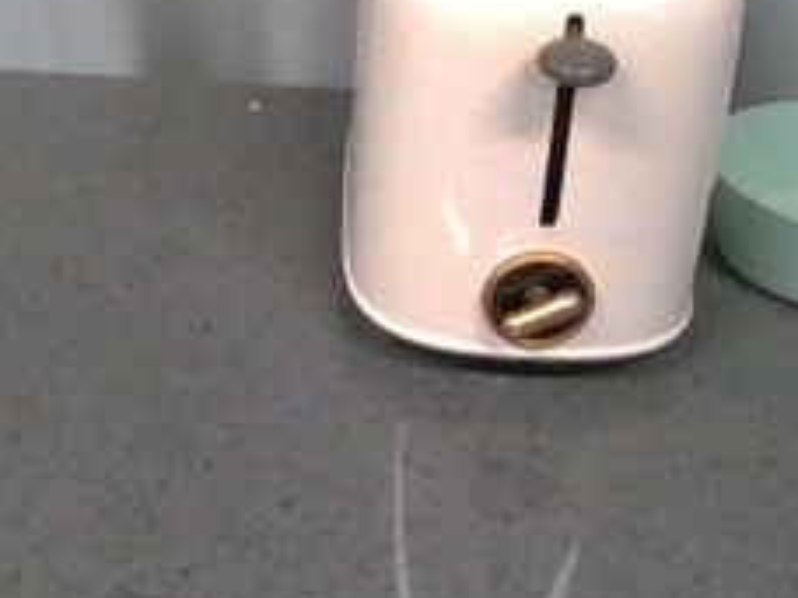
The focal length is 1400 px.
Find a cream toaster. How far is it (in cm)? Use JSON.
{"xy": [547, 54], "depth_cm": 43.2}
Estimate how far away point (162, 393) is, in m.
0.52
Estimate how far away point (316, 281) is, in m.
0.59
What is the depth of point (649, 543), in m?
0.46
